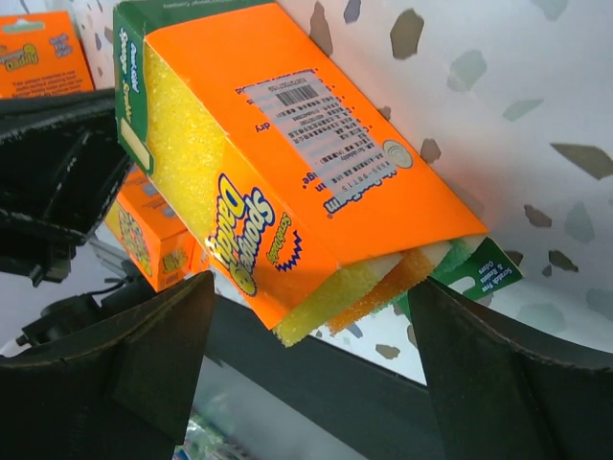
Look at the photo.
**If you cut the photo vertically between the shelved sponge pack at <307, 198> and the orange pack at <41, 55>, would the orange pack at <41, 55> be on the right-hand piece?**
no

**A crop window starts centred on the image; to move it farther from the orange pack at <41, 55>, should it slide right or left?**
right

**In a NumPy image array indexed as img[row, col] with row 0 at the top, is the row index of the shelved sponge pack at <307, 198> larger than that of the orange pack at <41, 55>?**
yes

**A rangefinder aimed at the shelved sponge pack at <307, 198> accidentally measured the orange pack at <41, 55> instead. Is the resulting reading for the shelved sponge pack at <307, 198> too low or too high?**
too high

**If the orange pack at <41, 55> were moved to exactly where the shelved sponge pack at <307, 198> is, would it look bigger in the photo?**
yes

